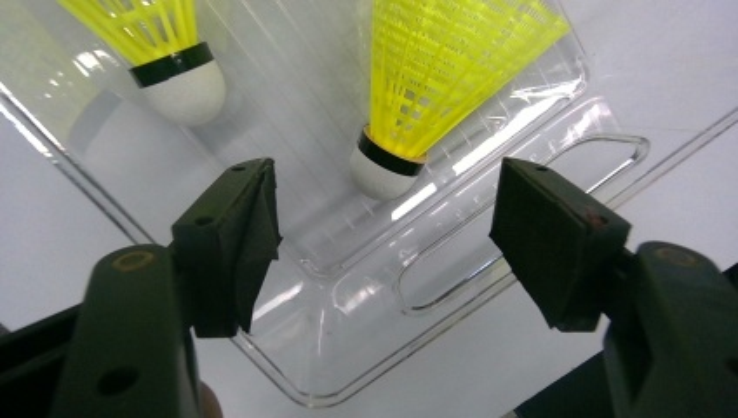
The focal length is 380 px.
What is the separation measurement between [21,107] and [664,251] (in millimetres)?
208

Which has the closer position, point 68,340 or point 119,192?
point 68,340

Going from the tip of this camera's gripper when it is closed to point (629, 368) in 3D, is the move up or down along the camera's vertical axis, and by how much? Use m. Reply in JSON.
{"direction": "down", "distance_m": 0.034}

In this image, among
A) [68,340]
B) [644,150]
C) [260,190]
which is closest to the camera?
[68,340]

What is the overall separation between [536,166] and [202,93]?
0.350ft

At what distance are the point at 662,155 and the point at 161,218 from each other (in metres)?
0.230

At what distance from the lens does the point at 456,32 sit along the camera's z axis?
110mm

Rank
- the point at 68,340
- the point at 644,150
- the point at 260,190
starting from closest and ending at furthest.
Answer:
1. the point at 68,340
2. the point at 260,190
3. the point at 644,150

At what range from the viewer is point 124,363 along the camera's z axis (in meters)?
0.052

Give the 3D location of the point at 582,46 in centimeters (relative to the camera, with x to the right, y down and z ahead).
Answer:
(9.1, -7.0, 16.1)

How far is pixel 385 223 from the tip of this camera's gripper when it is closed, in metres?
0.064

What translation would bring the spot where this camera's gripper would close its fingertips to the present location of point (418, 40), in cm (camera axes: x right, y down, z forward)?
(1.0, -4.6, 0.6)

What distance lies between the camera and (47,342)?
2.54 inches

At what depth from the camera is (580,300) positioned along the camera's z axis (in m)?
0.082

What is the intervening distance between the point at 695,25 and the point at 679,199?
0.079 metres

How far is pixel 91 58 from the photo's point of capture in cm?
14.1

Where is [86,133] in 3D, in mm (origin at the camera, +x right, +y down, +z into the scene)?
(-111, -30, 147)

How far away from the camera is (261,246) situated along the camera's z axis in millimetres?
99

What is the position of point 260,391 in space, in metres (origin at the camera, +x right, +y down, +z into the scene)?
(-0.054, 0.089, 0.185)

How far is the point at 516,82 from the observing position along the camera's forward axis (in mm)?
161

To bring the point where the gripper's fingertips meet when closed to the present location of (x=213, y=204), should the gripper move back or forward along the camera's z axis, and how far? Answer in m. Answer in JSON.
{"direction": "back", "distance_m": 0.025}

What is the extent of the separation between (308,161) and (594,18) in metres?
0.135

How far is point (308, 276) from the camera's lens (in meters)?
0.173

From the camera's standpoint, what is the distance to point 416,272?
179mm

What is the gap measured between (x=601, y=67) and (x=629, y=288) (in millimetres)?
129

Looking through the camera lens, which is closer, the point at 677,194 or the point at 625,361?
the point at 625,361
